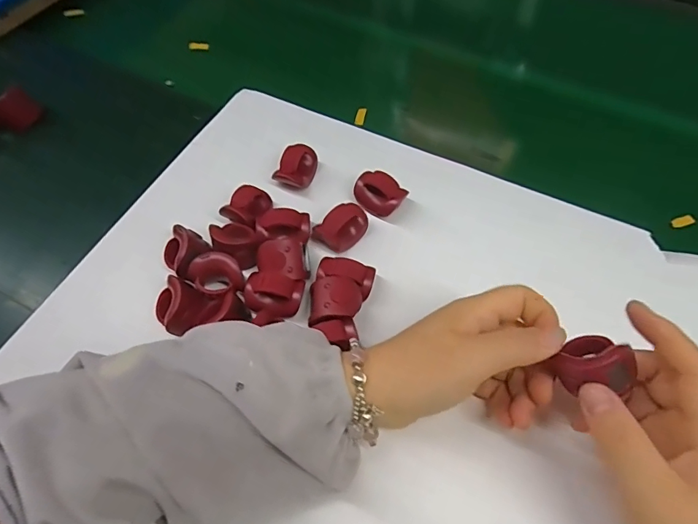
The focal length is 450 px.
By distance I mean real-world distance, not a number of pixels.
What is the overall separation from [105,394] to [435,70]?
1.476 m

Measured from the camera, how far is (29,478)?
0.209 m

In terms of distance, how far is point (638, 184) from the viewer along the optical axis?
132.2 cm

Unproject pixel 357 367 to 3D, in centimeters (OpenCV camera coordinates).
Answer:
(0.5, 5.9, 25.2)

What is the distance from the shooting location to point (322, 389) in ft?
0.777

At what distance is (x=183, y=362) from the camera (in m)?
0.241

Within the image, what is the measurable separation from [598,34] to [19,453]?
4.820 feet

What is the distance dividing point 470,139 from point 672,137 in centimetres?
57.3

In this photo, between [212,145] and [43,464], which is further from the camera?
[212,145]

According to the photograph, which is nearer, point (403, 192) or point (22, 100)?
point (403, 192)

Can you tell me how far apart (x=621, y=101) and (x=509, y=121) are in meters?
0.318

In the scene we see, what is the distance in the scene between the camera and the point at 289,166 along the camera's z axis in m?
0.371

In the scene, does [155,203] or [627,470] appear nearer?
[627,470]

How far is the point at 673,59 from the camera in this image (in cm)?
115.0

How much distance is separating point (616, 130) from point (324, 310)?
1353mm

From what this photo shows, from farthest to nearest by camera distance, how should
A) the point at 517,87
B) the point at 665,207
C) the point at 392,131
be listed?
the point at 392,131 > the point at 517,87 > the point at 665,207

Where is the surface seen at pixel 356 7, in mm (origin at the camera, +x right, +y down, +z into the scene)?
(25, -820, 1458)

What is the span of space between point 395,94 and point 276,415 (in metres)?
1.489

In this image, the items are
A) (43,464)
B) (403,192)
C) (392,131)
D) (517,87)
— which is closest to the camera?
(43,464)

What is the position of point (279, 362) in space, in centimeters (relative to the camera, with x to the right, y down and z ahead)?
(-3.6, 5.3, 23.9)

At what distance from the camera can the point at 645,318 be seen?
23.4 centimetres

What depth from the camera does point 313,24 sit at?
153.6cm

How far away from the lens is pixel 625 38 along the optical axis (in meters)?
1.184
